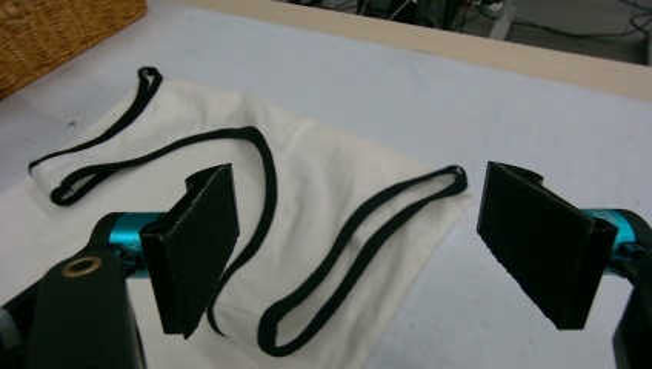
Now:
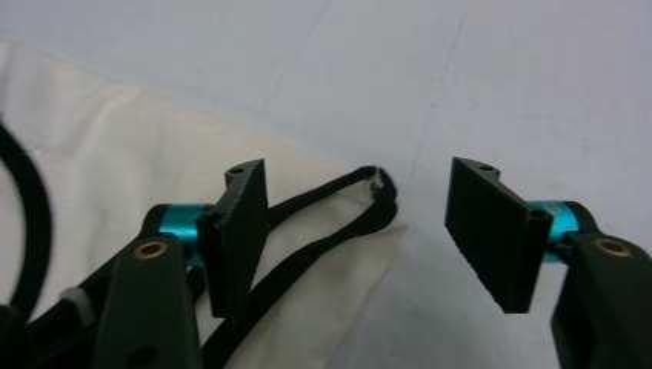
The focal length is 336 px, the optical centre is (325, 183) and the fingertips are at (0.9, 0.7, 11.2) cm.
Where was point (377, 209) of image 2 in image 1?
[455, 186]
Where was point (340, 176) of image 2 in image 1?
[433, 170]
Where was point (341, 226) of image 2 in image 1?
[433, 193]
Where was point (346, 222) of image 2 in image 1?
[436, 191]
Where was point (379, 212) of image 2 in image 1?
[456, 186]
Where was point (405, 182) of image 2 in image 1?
[471, 174]
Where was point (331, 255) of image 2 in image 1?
[427, 206]
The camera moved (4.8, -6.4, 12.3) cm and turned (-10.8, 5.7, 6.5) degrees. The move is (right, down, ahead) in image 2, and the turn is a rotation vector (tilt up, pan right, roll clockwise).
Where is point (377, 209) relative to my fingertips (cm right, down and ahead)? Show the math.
Match in image 1: (455, 186)
Lens distortion: small
Corrected for the turn = (455, 186) rotated by (10.8, -5.7, -6.5) degrees = (416, 110)
Disparity in y = 110 - 209 = -99 px
Pixels from centre = 110 - 183 = -73 px
Depth = (focal length * move down - pixels from centre * move ahead) / disparity = (336 * (-6.4) - (-73) * 12.3) / (-99) = (-2150.4 - (-897.9)) / (-99) = -1252.5 / (-99) = 12.7 cm
Right of the camera = (x - centre x) * depth / focal length = (377 - 325) * 12.7 / 336 = 2.0 cm
Down from the camera = (y - centre y) * depth / focal length = (209 - 183) * 12.7 / 336 = 1.0 cm
Offset = (right, down, depth) - fingertips = (2.0, 1.0, 12.7) - (0.9, 0.7, 11.2) = (1.1, 0.3, 1.5) cm
Between the fingers? maybe
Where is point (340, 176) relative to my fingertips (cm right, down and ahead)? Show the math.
Match in image 1: (433, 170)
Lens distortion: small
Corrected for the turn = (433, 170) rotated by (10.8, -5.7, -6.5) degrees = (394, 96)
Disparity in y = 96 - 176 = -80 px
Pixels from centre = 96 - 183 = -87 px
Depth = (focal length * move down - pixels from centre * move ahead) / disparity = (336 * (-6.4) - (-87) * 12.3) / (-80) = (-2150.4 - (-1070.1)) / (-80) = -1080.3 / (-80) = 13.5 cm
Right of the camera = (x - centre x) * depth / focal length = (340 - 325) * 13.5 / 336 = 0.6 cm
Down from the camera = (y - centre y) * depth / focal length = (176 - 183) * 13.5 / 336 = -0.3 cm
Offset = (right, down, depth) - fingertips = (0.6, -0.3, 13.5) - (0.9, 0.7, 11.2) = (-0.3, -1.0, 2.3) cm
Between the fingers? no
